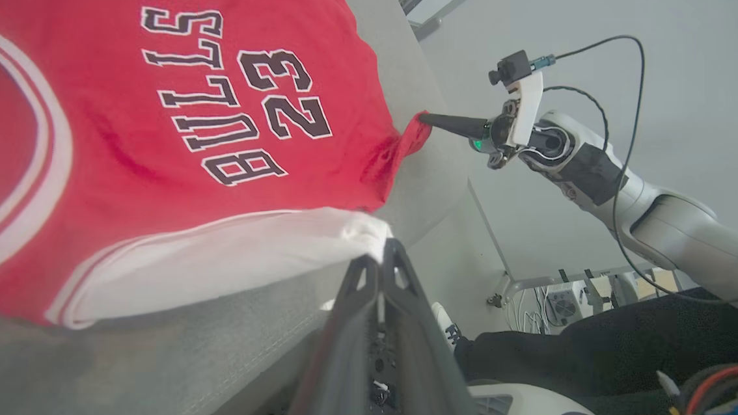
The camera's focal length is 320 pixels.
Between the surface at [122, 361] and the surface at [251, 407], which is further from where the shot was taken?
the surface at [251, 407]
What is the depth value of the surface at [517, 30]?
about 111.2 cm
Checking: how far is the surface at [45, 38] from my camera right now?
about 16.3 cm
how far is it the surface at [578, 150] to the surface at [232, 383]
about 41.9 cm
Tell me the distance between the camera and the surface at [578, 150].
about 36.1 cm
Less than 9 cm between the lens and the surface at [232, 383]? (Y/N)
N
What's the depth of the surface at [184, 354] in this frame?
about 21.1 cm
